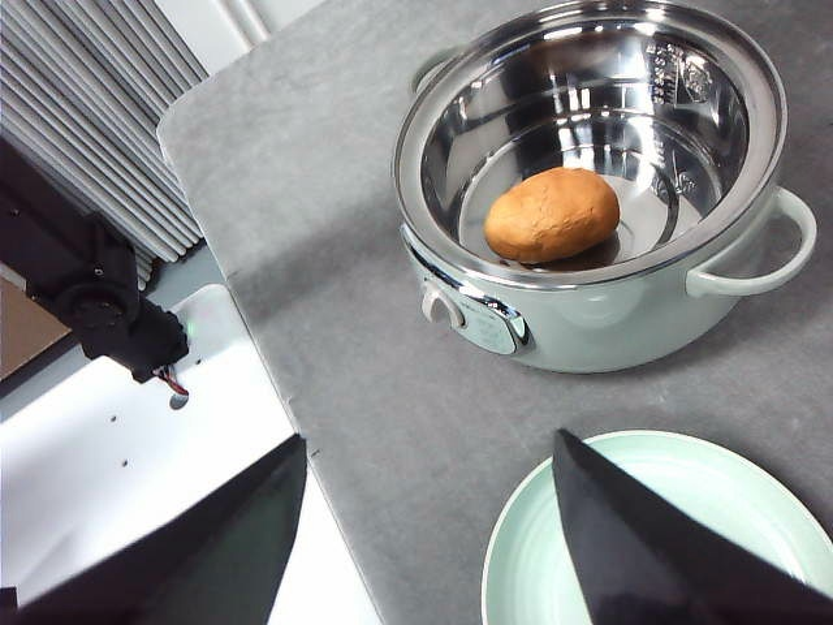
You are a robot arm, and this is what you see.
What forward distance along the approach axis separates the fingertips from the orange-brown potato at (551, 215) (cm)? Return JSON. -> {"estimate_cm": 28.2}
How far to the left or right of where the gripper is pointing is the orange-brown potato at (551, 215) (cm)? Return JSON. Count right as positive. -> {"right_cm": 8.2}
